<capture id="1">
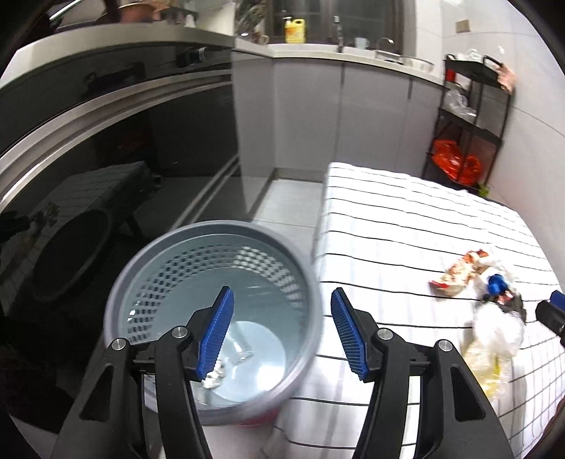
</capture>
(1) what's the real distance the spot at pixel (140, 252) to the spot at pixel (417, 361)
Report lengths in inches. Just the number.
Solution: 12.7
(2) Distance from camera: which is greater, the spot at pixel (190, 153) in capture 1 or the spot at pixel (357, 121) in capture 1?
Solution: spot at pixel (357, 121) in capture 1
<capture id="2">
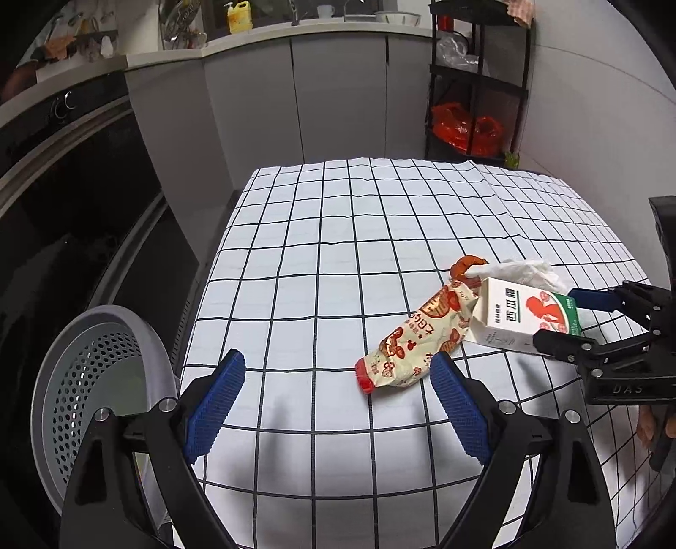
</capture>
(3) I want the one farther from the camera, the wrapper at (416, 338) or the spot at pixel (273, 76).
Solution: spot at pixel (273, 76)
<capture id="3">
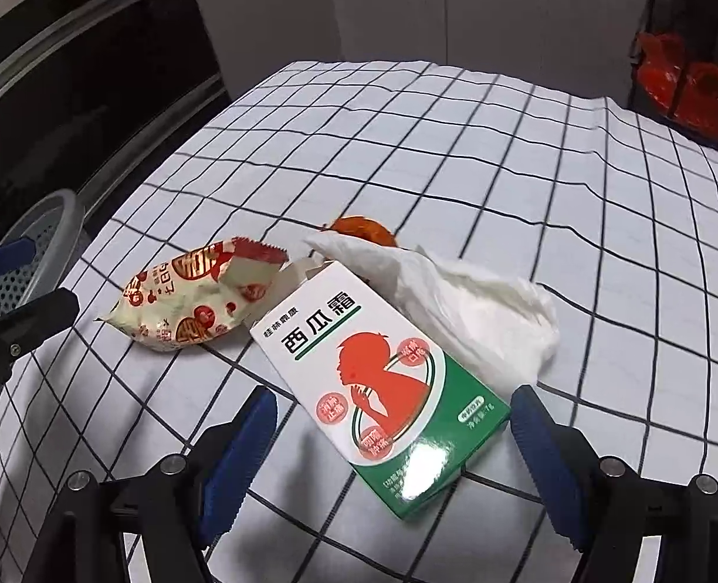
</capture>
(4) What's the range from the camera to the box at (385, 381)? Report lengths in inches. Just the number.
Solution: 4.6
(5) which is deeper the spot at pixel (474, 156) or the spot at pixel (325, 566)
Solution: spot at pixel (474, 156)
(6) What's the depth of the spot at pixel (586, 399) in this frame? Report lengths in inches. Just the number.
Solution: 5.0
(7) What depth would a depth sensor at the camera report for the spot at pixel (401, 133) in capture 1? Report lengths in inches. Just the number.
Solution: 36.9
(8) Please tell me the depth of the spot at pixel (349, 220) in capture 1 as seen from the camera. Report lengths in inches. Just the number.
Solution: 13.6
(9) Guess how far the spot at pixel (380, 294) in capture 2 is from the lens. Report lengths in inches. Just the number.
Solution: 8.9
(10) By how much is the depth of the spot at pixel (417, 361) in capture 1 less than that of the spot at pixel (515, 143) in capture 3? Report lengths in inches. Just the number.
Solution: 6.8
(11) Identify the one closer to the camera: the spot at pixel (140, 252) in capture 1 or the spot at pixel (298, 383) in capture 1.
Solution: spot at pixel (298, 383) in capture 1
